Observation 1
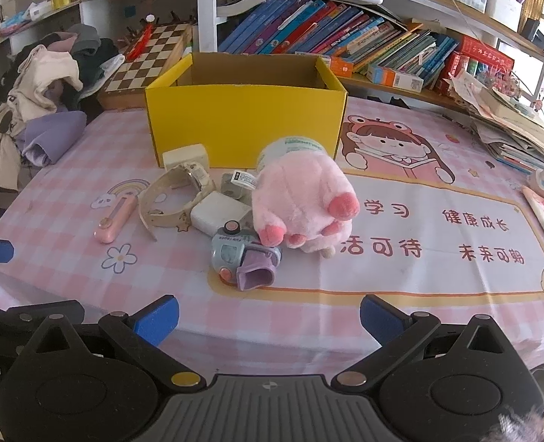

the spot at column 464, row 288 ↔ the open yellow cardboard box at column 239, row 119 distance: 325 millimetres.
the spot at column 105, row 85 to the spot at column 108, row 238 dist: 449 millimetres.
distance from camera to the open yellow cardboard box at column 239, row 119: 320 millimetres.
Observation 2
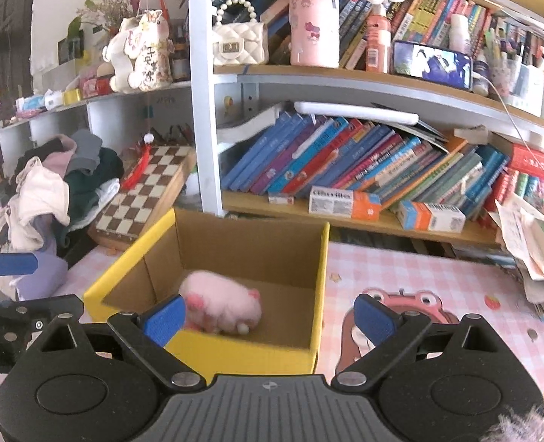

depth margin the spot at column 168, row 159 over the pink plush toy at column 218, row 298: 274 millimetres.
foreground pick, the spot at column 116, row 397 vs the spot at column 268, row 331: The spot at column 116, row 397.
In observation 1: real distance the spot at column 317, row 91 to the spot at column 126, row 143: 320 millimetres.
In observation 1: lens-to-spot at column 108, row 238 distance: 265 millimetres.
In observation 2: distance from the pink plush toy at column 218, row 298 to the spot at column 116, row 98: 753 millimetres.
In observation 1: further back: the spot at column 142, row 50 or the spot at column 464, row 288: The spot at column 142, row 50.
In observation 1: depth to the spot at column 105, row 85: 501 millimetres.
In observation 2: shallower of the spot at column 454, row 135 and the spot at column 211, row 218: The spot at column 211, row 218.
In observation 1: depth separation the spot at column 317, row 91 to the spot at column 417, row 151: 163 millimetres.
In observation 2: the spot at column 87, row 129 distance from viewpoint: 618 millimetres.
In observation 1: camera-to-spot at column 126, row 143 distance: 417 millimetres.
